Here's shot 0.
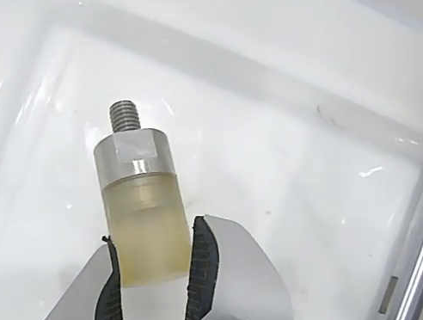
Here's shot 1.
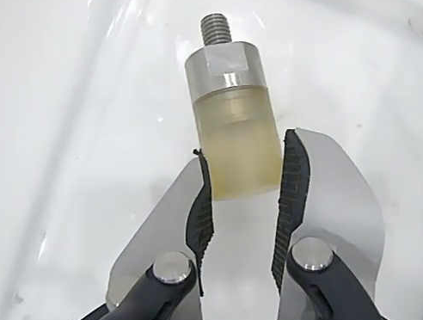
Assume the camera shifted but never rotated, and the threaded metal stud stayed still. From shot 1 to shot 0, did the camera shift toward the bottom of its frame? no
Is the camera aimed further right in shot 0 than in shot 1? yes
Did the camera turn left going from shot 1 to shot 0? no
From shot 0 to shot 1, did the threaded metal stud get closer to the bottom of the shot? no
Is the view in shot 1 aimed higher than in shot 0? no
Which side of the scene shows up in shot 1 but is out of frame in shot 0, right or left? left
